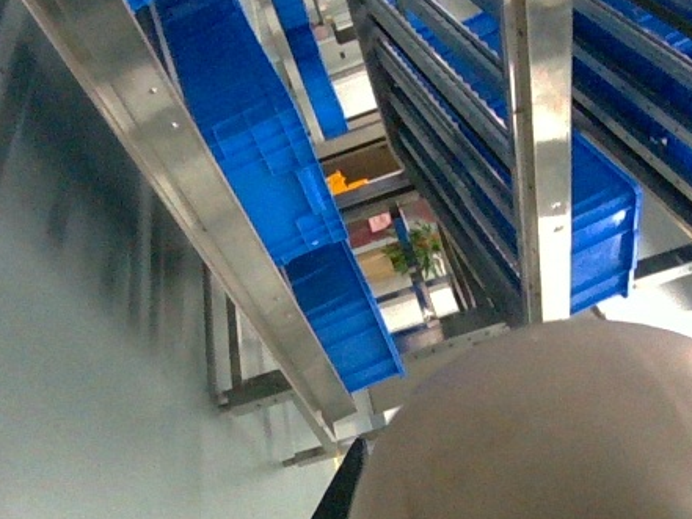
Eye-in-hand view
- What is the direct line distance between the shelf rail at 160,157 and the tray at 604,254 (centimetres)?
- Best guess: 90.6cm.
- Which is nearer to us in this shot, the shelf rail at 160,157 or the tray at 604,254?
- The shelf rail is nearer the lens.
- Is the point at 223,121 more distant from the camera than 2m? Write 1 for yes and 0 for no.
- 0
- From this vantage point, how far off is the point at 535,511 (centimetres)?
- Close to 7.1cm.
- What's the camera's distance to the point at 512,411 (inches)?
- Approximately 3.2in.
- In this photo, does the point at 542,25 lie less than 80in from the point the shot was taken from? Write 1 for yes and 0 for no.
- 1
